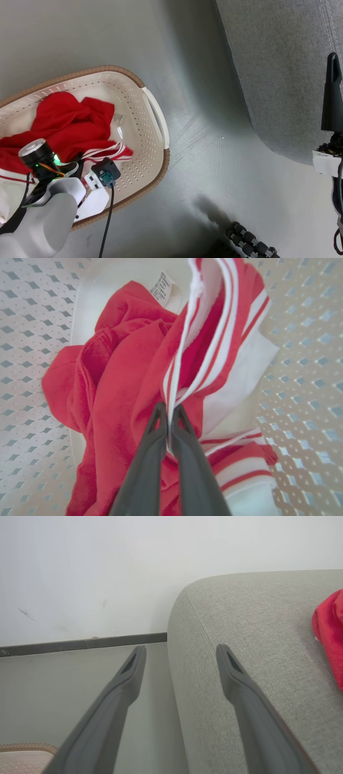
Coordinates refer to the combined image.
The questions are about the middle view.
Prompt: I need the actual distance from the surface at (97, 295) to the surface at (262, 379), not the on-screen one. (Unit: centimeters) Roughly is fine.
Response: 21 centimeters

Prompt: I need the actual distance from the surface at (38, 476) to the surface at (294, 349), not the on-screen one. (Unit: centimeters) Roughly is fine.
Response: 26 centimeters

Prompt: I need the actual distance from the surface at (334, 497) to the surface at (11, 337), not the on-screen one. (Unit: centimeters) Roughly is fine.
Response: 25 centimeters

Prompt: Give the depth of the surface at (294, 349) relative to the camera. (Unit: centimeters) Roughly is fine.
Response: 13 centimeters

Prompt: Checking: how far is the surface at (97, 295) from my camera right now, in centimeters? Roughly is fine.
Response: 21 centimeters

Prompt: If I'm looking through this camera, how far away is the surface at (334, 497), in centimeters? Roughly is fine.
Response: 8 centimeters

